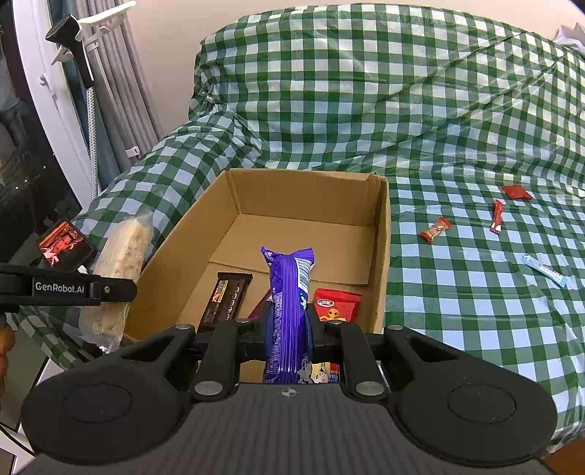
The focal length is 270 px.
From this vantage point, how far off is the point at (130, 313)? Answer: ~28.7 centimeters
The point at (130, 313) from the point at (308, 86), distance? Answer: ~62.0 centimeters
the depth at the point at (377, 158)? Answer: ~62.2 centimeters
